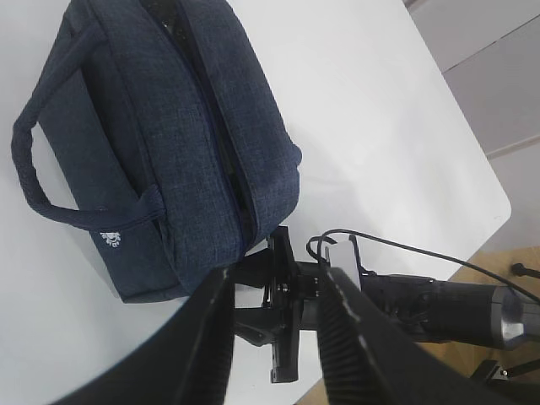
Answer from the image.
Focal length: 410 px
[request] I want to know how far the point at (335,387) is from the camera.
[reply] Around 10.0cm.
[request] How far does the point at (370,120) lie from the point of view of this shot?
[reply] Looks like 64.6cm.
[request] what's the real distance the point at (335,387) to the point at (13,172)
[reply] It's about 39.4cm.
